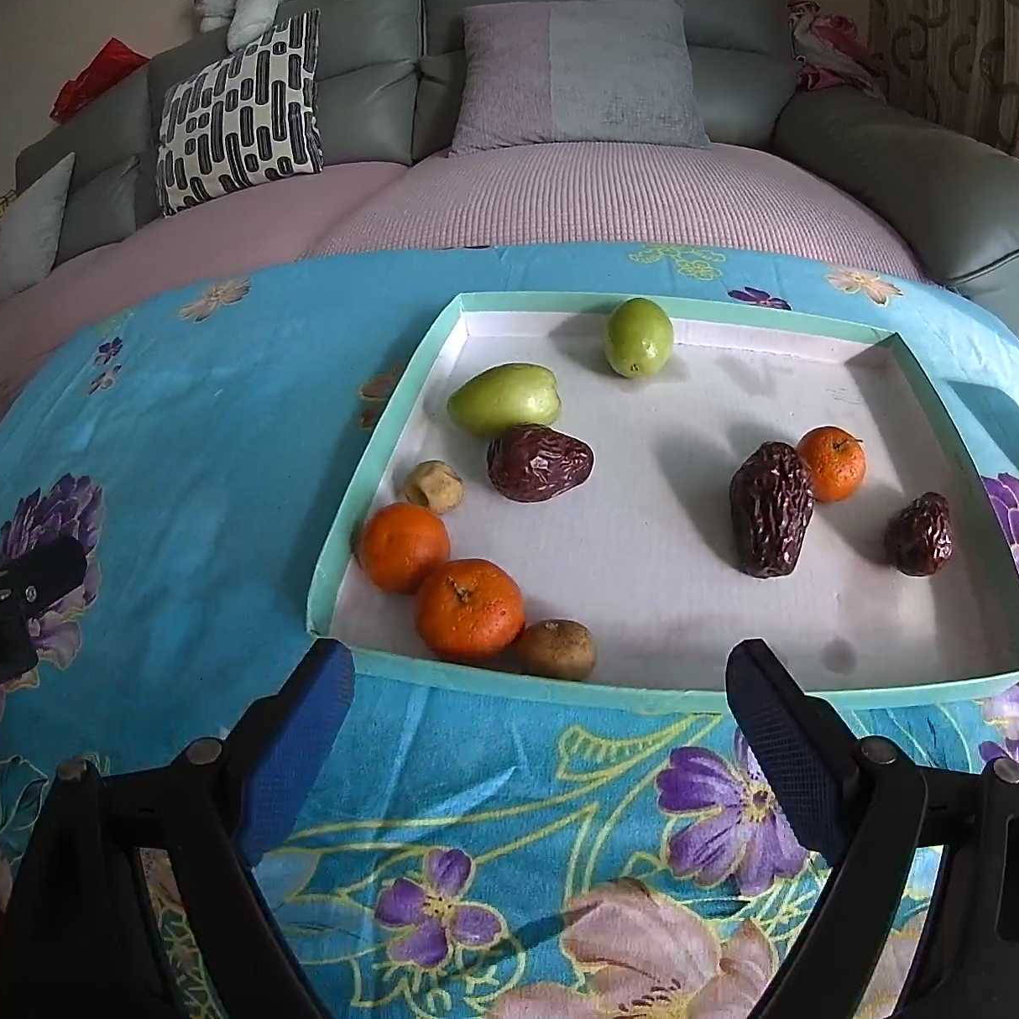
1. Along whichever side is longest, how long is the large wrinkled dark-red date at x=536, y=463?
4.5 centimetres
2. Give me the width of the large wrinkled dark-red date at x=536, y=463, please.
3.2 centimetres
